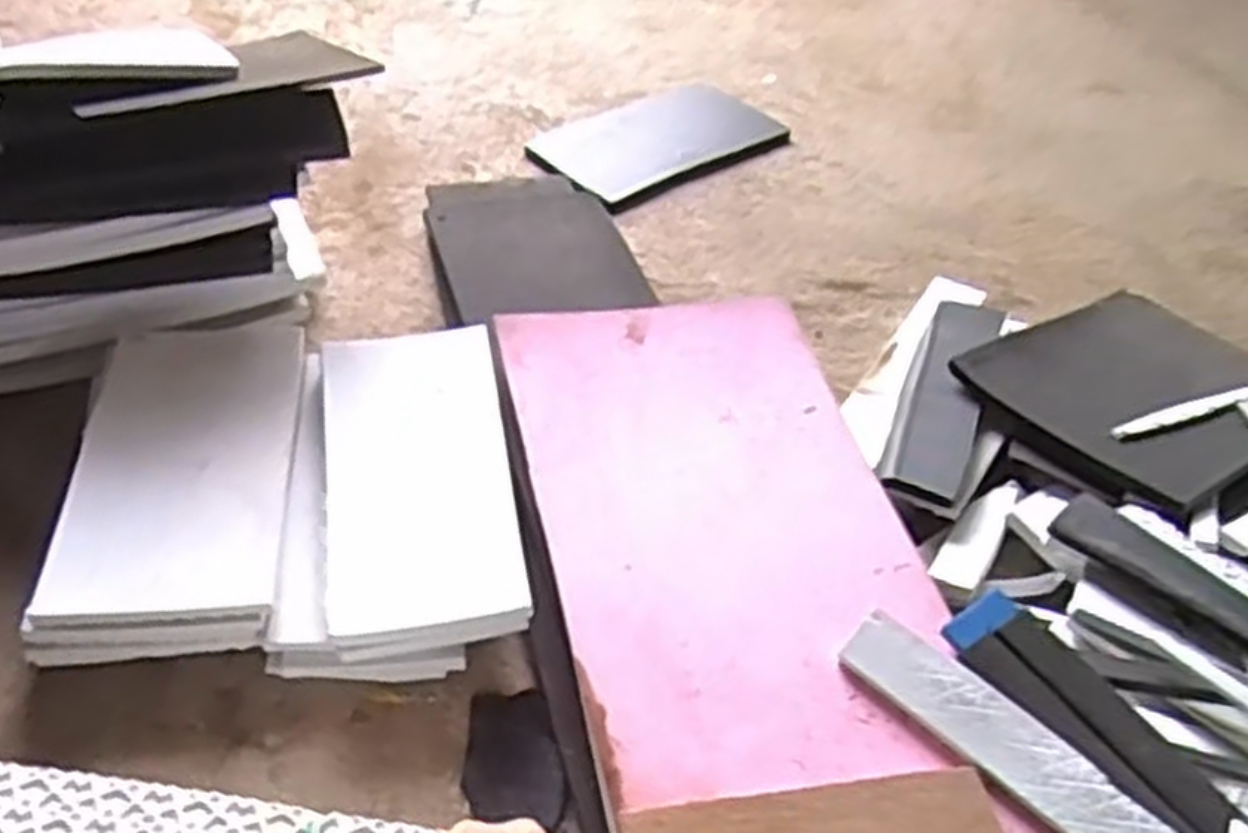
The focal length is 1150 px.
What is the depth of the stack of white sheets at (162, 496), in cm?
87.3
